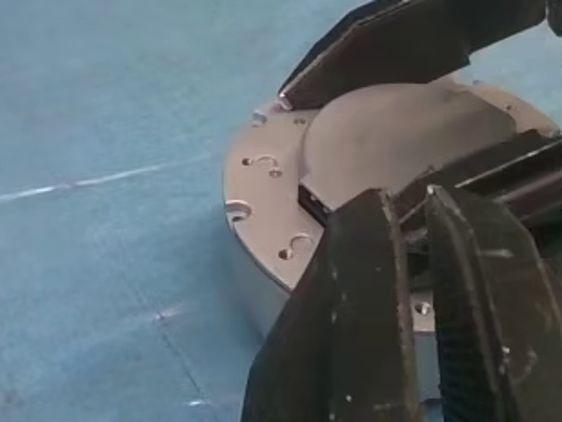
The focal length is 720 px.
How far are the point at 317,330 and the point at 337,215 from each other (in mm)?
22

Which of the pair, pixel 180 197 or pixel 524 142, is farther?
pixel 180 197

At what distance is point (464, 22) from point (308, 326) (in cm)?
13.5

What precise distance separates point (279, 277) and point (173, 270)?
0.188ft

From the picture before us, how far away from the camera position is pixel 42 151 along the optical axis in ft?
0.777

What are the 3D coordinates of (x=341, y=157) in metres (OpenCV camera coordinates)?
(0.015, -0.013, 0.169)

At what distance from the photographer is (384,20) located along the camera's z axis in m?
0.180

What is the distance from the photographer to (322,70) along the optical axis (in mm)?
185

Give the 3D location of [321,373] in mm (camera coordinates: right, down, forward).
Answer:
(4, 15, 66)

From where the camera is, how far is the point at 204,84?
0.273m

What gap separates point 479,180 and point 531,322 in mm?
70

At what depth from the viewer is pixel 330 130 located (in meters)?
0.175

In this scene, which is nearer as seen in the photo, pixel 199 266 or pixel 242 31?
pixel 199 266

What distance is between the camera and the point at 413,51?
7.31 inches

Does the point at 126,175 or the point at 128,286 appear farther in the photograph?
the point at 126,175

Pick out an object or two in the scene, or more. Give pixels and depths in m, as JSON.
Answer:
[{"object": "lidded motor housing", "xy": [290, 195], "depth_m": 0.167}]

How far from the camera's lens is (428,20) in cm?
18.2

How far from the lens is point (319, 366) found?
0.067 m
